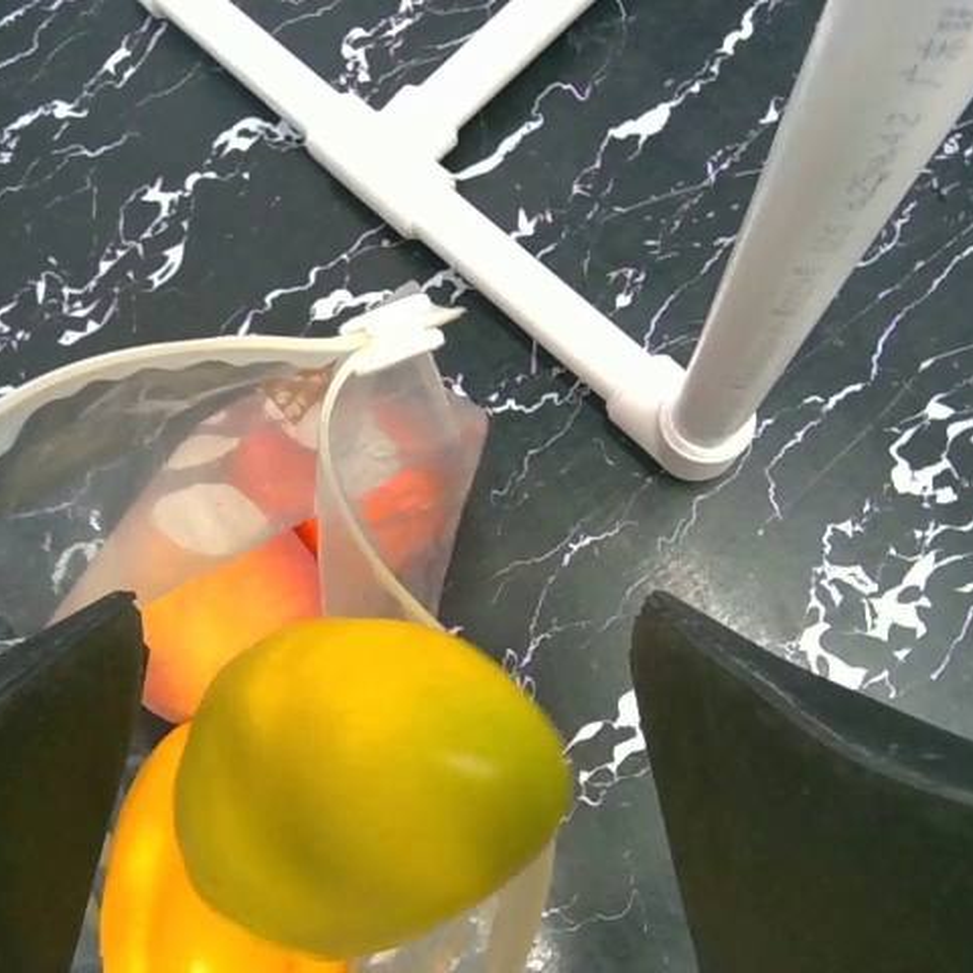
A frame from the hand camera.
Prompt: I need the distance from the fingertips to the yellow bell pepper at (165, 933). Tell me briefly.
Response: 4.9 in from the fingertips.

